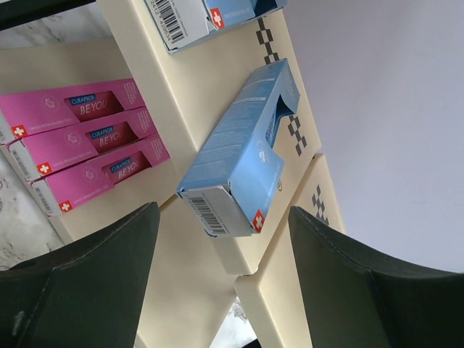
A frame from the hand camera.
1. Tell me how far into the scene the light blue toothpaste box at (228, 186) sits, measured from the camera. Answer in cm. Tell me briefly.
13.0 cm.
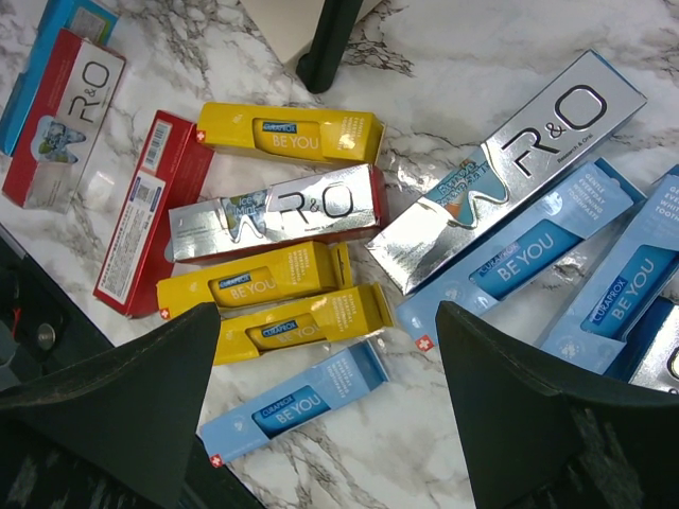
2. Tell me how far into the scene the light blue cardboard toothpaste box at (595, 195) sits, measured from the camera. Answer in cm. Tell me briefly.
25.3 cm.
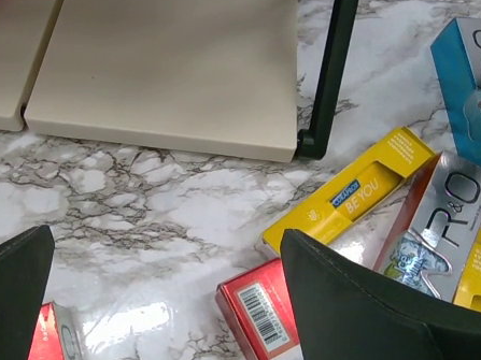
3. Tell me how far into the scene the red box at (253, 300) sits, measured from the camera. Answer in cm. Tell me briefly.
28.8 cm.
